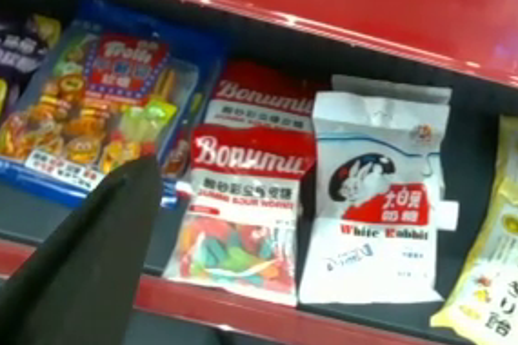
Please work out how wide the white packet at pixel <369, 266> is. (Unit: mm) about 119 millimeters
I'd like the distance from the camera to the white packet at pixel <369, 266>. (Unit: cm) about 58.3 centimeters
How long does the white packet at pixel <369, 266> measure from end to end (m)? about 0.214 meters
